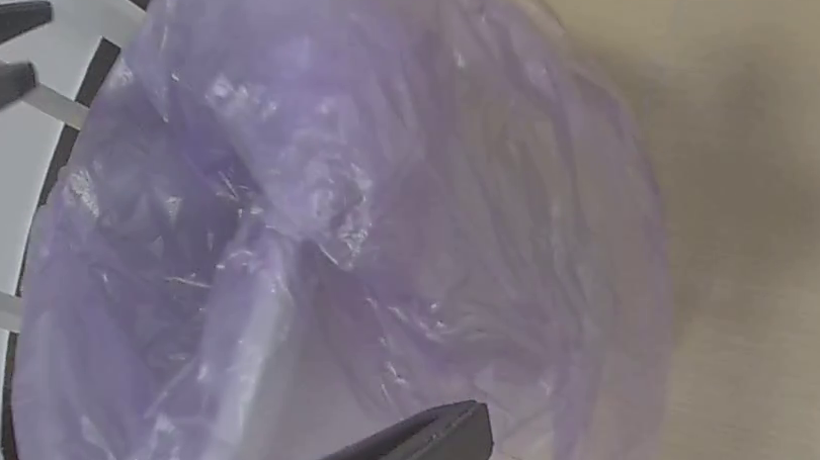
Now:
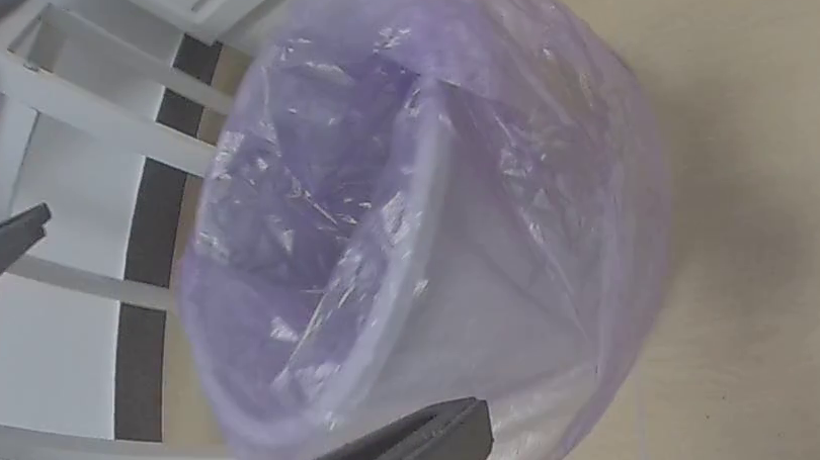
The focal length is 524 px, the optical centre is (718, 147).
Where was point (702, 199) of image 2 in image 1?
[688, 304]
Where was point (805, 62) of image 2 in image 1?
out of view
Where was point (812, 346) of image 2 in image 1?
out of view
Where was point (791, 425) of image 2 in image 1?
out of view
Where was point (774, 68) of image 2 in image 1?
out of view
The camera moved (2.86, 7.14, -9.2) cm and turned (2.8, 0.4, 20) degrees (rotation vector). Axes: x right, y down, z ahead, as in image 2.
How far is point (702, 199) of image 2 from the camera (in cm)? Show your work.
Same point in image 1: (688, 304)
Lens distortion: small
With the camera's turn undone = (688, 304) rotated by (-2.8, -0.4, -20) degrees = (745, 333)
Disparity in y = 333 − 199 = 134 px
Pixels from centre = 333 − 147 = 186 px
Depth = (focal length × move down − pixels from centre × move ahead) ÷ disparity = (524 × 7.14 − 186 × (-9.2)) ÷ 134 = (3741.36 − (-1711.2)) ÷ 134 = 5452.56 ÷ 134 = 40.7 cm
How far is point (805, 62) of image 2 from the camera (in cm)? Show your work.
Same point in image 1: out of view, so can't triangulate
Depth by eye ≈ 40.9 cm
